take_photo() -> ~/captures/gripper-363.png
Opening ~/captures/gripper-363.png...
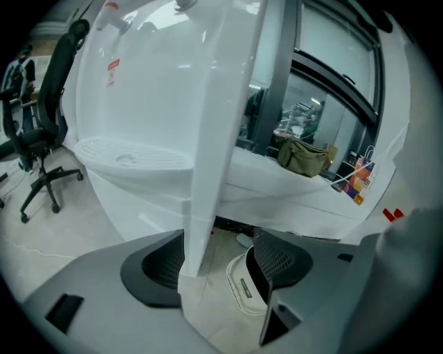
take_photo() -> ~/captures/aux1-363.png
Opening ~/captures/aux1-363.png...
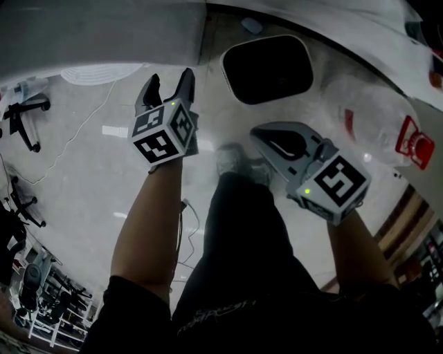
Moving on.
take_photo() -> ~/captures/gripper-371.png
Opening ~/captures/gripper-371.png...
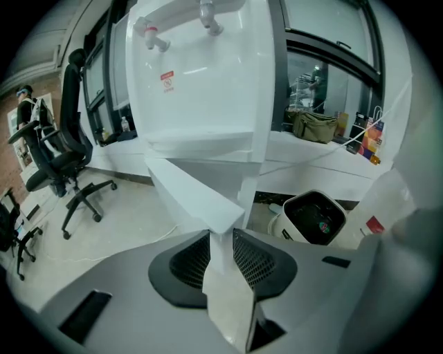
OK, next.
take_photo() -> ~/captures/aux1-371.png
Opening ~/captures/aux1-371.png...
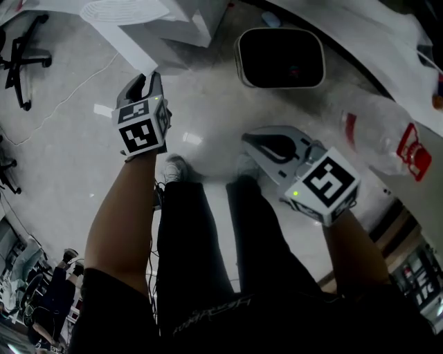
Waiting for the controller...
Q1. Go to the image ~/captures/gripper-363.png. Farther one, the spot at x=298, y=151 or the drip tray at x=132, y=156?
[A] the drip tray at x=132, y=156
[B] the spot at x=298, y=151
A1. B

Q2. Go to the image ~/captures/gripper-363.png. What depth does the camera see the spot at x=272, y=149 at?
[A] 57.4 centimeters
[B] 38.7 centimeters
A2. A

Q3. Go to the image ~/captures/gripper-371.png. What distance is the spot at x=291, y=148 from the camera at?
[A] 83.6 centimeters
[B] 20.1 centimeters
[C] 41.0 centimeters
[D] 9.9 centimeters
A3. C

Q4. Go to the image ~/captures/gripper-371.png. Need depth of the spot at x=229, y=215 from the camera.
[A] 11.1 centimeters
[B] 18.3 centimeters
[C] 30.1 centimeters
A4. A

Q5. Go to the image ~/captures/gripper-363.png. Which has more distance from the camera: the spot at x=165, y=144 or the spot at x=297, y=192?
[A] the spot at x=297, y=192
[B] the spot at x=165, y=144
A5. A

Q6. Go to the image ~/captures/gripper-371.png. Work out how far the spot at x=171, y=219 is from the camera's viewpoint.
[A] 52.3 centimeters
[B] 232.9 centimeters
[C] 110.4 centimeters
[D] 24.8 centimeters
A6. A

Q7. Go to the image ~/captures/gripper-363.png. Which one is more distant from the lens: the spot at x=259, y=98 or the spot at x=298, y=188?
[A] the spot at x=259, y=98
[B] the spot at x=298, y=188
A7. A

